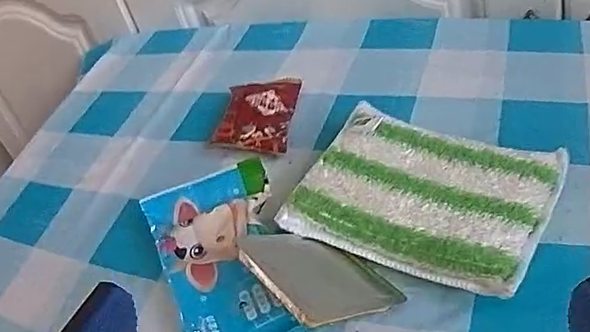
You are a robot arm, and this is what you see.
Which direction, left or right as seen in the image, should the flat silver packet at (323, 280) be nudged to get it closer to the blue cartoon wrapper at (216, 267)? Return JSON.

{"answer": "left"}

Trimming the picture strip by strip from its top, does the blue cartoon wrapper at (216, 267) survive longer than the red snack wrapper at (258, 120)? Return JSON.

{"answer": "yes"}

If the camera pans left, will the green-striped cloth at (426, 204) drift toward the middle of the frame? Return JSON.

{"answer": "no"}

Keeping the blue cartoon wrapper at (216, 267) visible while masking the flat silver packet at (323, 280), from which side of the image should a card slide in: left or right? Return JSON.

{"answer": "right"}

